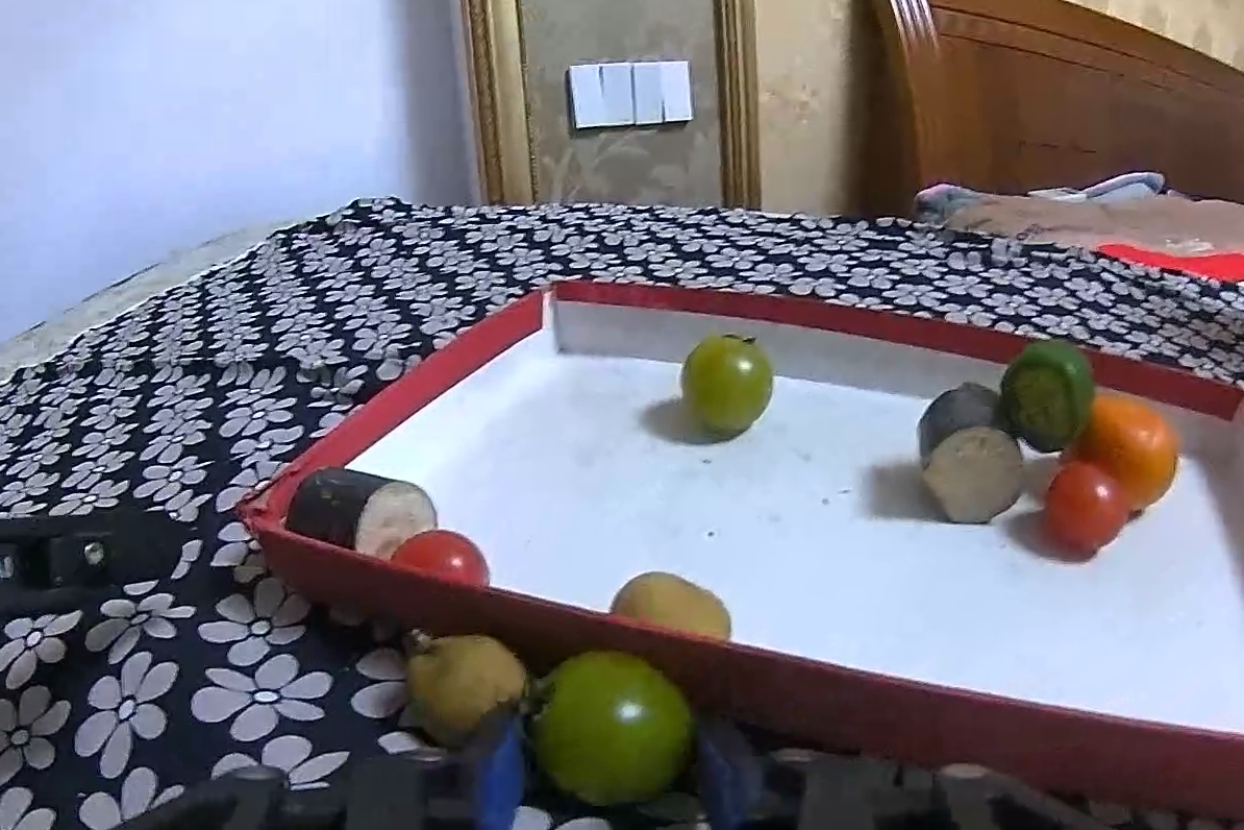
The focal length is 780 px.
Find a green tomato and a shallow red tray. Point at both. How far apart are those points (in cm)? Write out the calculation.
Green tomato: pixel (727, 385), depth: about 27.2 cm
Shallow red tray: pixel (944, 706), depth: about 13.9 cm
Difference in the image plane: about 8.9 cm
Depth difference = 27.2 - 13.9 = 13.3 cm
Distance = sqrt(difference in the image plane^2 + depth difference^2) = sqrt(8.9^2 + 13.3^2) = 16.0 cm
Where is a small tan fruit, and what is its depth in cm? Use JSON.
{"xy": [465, 687], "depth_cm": 16.9}
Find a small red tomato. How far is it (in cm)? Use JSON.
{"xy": [1085, 508], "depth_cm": 20.3}
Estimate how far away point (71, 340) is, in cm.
52.2
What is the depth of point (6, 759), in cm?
16.4
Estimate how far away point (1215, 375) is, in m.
0.33
